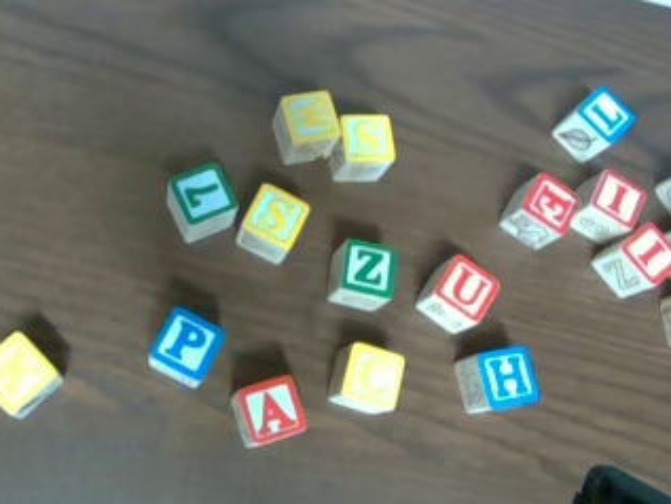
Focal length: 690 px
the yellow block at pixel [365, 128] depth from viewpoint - 40.3cm
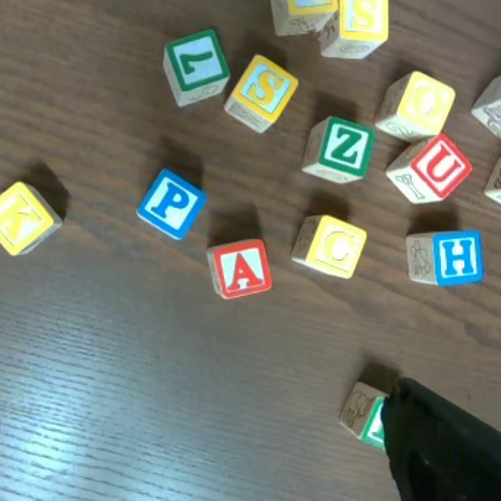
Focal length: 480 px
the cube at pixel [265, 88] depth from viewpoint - 27.3cm
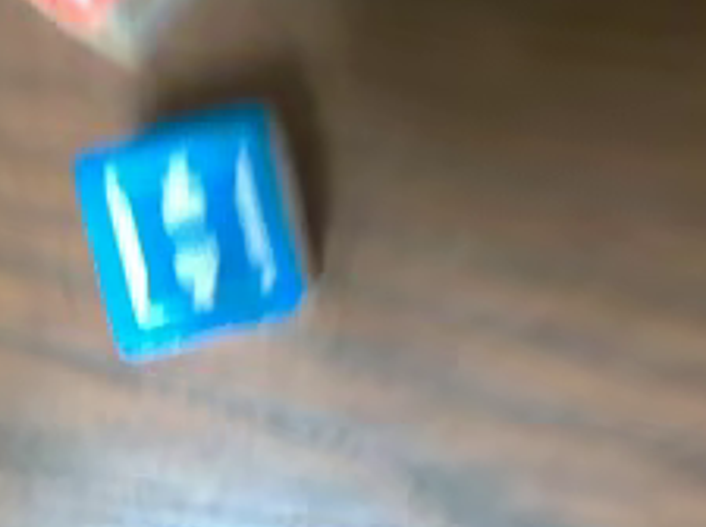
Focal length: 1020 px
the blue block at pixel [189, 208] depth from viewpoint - 15.4cm
